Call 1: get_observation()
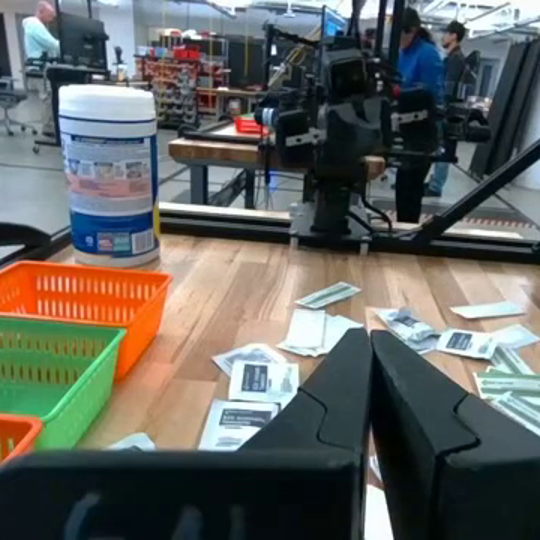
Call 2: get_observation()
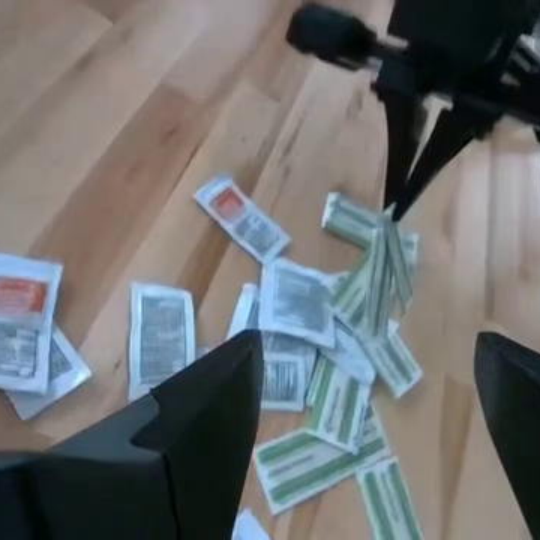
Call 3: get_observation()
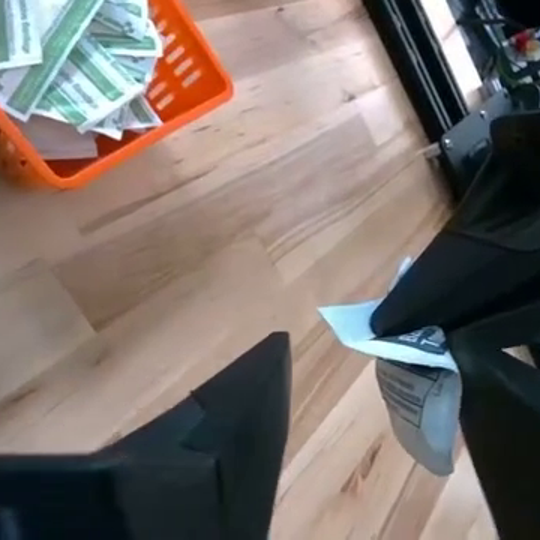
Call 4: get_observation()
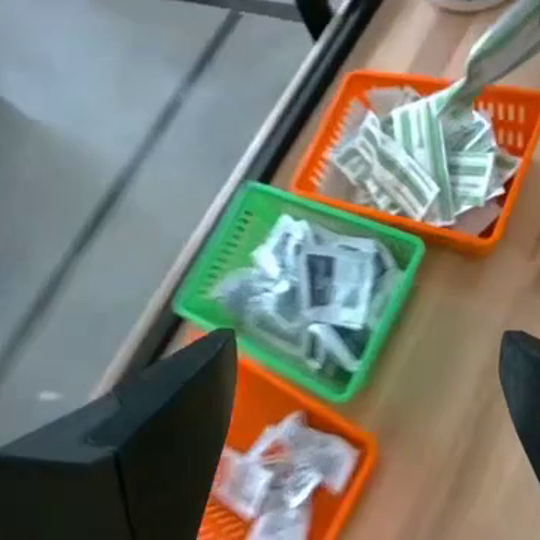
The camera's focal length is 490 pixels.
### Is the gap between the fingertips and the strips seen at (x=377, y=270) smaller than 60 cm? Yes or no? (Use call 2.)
Yes

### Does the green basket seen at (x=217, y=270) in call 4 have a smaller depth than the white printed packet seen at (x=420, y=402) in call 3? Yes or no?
No

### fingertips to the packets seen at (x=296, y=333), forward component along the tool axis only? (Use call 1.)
34.8 cm

